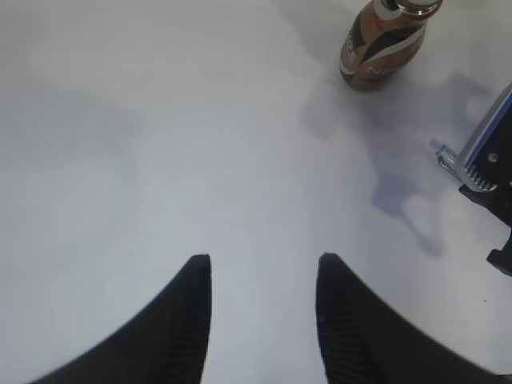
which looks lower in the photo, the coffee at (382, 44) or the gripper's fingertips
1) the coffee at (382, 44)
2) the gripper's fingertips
2
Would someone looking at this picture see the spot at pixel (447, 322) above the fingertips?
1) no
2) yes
1
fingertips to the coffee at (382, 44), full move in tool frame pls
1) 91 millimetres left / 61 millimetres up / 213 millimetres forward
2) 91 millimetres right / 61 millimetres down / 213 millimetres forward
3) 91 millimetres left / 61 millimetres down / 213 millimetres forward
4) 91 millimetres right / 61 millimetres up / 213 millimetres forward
4
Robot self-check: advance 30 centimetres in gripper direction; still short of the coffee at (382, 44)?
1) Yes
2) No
2
